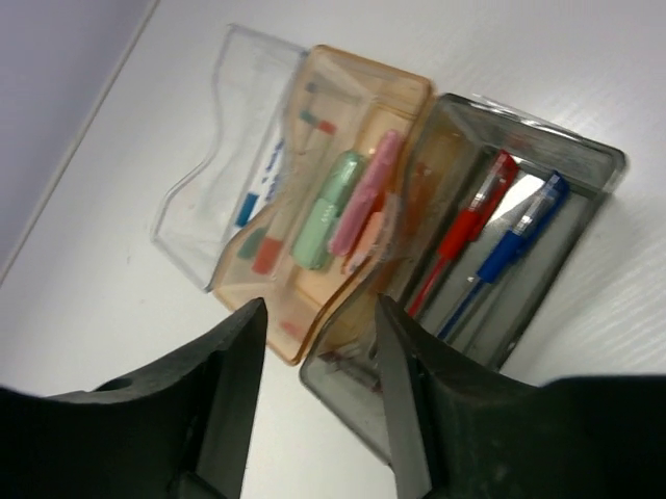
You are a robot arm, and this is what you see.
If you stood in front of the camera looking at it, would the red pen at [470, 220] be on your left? yes
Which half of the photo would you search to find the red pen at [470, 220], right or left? right
